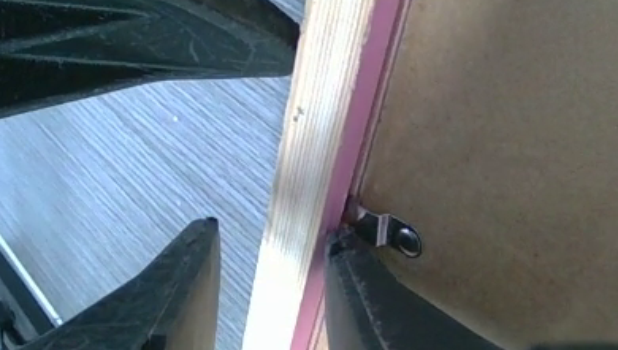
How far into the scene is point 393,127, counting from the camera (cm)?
I'd say 13.0cm.

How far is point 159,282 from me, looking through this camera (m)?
Estimated at 0.105m.

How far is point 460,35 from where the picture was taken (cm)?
Roughly 11.3cm from the viewpoint.

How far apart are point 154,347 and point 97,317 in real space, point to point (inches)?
Looks like 0.6in.

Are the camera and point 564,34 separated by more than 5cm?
yes

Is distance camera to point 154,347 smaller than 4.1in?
yes

